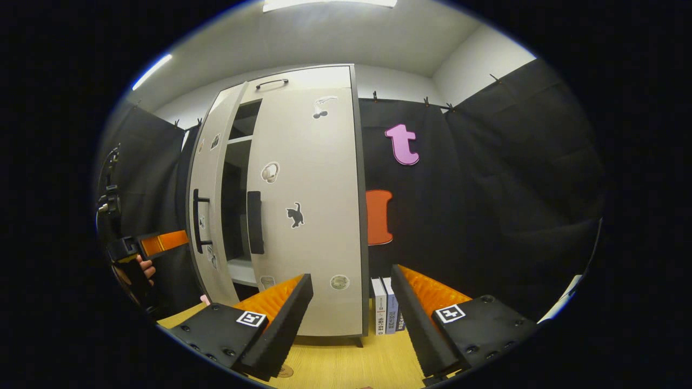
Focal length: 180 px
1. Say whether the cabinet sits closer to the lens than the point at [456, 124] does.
yes
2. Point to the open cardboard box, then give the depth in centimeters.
open cardboard box not visible
